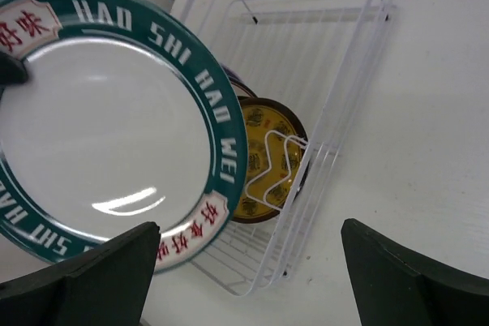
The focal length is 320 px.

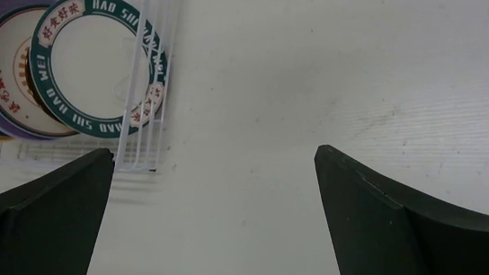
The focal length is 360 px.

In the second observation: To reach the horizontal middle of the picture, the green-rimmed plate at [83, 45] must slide right.
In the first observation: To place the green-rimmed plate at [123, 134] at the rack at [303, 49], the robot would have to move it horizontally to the right in the image.
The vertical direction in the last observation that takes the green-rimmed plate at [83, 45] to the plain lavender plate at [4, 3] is up.
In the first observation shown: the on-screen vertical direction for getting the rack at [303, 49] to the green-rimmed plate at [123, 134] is down
